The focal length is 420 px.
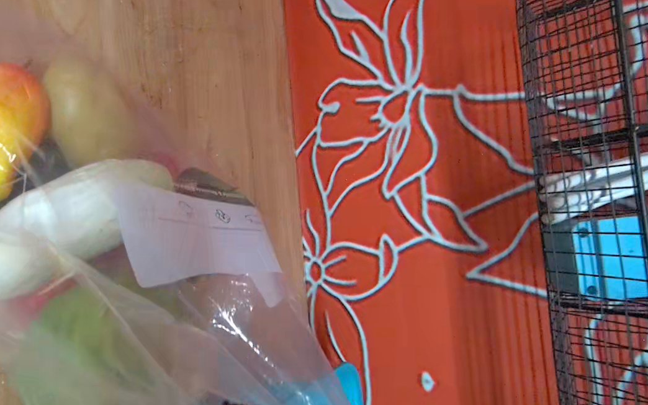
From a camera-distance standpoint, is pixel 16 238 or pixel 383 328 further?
pixel 383 328

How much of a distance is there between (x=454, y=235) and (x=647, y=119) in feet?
0.609

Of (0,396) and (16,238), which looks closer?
(16,238)

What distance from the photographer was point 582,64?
0.479 m

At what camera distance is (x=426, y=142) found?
55.0 cm

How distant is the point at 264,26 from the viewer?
1.795 ft

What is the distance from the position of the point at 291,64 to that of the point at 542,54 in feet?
0.973

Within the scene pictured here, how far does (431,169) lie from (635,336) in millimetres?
222

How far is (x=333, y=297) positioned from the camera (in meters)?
0.604

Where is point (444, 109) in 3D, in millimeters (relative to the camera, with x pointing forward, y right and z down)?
(541, 128, -102)

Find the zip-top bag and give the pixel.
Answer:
[138, 347]

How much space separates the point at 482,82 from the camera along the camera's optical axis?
20.58 inches

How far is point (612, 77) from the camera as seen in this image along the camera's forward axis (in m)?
0.472

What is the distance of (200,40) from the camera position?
43.6 cm

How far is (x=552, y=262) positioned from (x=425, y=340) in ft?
0.754

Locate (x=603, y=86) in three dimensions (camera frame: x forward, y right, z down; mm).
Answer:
(474, 244, -102)

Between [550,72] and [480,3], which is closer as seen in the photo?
[550,72]

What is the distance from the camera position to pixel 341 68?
0.594 metres
